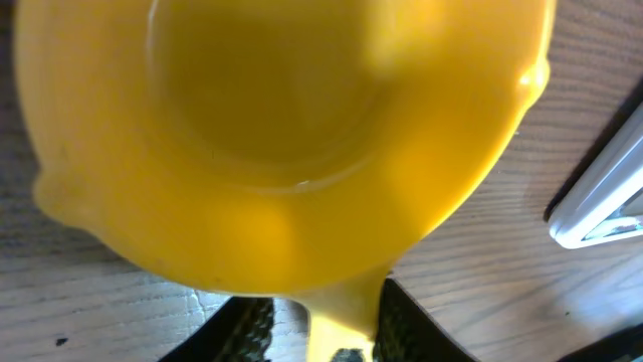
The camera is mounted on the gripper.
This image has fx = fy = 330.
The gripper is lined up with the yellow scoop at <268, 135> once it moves 11 mm left and 50 mm up.
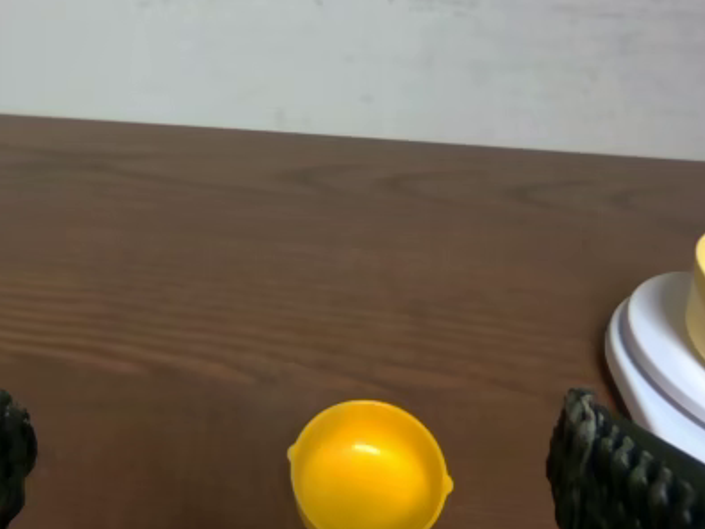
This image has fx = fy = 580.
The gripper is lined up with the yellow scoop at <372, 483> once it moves 34 mm right and 146 mm down.
